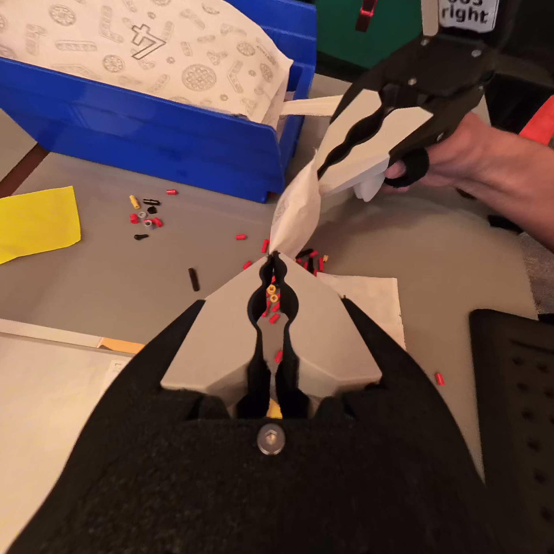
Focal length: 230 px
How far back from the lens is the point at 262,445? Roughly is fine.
5 cm
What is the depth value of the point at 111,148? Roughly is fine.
24 cm
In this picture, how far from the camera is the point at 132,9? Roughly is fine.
22 cm
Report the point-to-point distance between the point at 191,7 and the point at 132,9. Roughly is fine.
6 cm
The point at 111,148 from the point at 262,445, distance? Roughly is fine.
31 cm
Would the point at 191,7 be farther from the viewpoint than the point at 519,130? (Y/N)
N
